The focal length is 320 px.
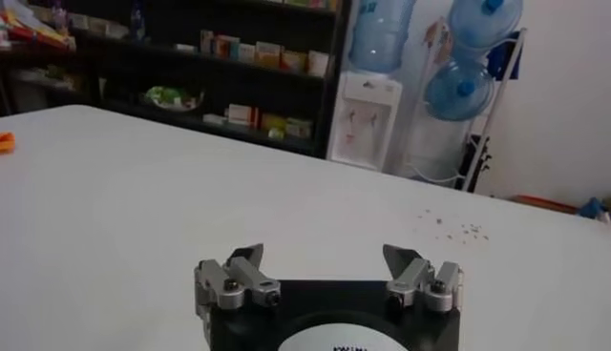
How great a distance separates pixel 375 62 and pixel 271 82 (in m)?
0.666

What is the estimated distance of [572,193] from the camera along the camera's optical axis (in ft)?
5.755

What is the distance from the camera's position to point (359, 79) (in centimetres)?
143.9

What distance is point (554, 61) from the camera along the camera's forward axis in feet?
5.060

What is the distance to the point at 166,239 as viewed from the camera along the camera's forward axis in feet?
1.211

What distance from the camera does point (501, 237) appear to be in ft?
1.582

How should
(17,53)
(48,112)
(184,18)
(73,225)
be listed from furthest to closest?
(184,18), (17,53), (48,112), (73,225)

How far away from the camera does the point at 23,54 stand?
1.379 m

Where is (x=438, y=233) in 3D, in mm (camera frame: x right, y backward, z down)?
(192, -468, 81)

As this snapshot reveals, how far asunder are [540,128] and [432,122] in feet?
1.791

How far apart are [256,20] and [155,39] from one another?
2.247ft

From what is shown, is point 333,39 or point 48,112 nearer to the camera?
point 48,112

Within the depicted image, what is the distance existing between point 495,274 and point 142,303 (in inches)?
15.90

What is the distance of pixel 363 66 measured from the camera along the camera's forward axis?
1.513 metres

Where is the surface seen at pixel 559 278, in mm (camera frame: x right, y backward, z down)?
(326, -407, 130)

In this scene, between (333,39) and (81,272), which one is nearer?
(81,272)

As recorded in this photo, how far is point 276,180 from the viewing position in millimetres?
550

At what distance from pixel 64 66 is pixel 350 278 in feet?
8.811

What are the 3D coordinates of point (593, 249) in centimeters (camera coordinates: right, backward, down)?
(44.2, -48.8, 11.0)

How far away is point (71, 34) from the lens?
1770 millimetres

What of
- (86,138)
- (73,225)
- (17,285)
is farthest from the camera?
(86,138)

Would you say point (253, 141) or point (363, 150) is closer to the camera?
point (363, 150)

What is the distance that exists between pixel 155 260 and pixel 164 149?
32.3 cm
